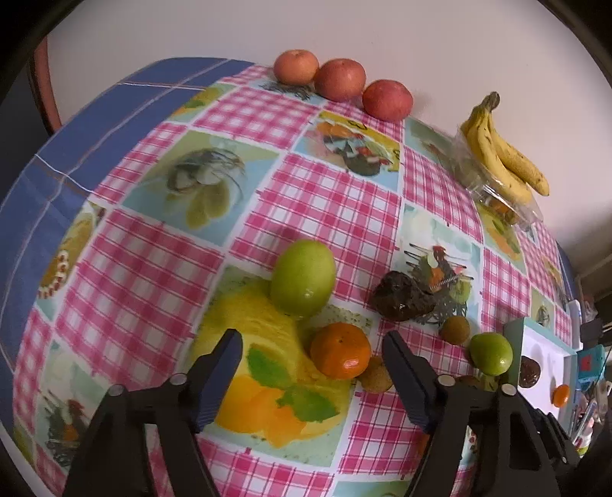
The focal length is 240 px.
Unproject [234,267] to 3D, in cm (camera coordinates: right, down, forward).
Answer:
(-5.3, -0.1, 16.0)

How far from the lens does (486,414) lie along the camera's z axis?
0.05 m

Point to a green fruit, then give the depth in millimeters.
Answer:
[303, 278], 133 millimeters

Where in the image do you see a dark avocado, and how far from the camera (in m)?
(404,300), 0.146 m

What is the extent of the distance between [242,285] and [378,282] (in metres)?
0.10

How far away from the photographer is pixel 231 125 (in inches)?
8.53

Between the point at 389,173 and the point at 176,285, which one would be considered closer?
the point at 176,285

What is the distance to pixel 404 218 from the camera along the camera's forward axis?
0.21 meters

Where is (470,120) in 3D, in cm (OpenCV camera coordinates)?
(23.5, -21.7, 23.1)

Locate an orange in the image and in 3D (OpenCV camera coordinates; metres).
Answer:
(340, 356), at (0.018, 0.050, 0.128)

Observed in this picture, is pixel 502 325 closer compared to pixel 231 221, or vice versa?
pixel 231 221

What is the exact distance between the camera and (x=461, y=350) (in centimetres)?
17.6

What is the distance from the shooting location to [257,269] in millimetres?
164

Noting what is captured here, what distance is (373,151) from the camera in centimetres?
24.6

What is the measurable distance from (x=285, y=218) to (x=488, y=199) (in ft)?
1.00

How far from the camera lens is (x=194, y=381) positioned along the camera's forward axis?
70 millimetres

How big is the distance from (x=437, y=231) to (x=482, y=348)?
12.7 centimetres

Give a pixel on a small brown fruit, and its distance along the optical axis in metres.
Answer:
(454, 330), 0.163 metres

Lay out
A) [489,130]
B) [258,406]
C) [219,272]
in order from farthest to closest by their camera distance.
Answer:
[489,130] → [219,272] → [258,406]

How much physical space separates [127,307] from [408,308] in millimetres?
196

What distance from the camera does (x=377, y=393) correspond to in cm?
14.7
